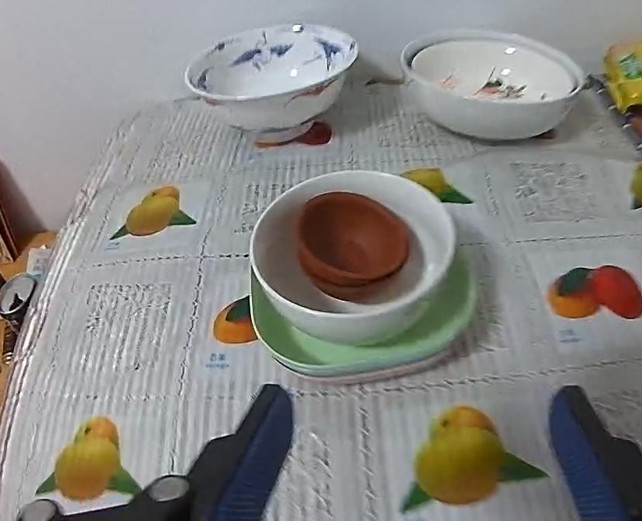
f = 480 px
* **depth at the spot at pixel (123, 502):** 26.2cm
* **the spot at pixel (461, 60) depth value:** 52.3cm
* **measured distance the spot at pixel (614, 51) to the spot at pixel (395, 289):** 46.9cm
* **deeper of the spot at pixel (375, 5) and the spot at pixel (395, 289):** The spot at pixel (375, 5)
* **the spot at pixel (56, 343) depth from viewpoint:** 35.3cm
* **depth at the spot at pixel (614, 51):** 48.4cm
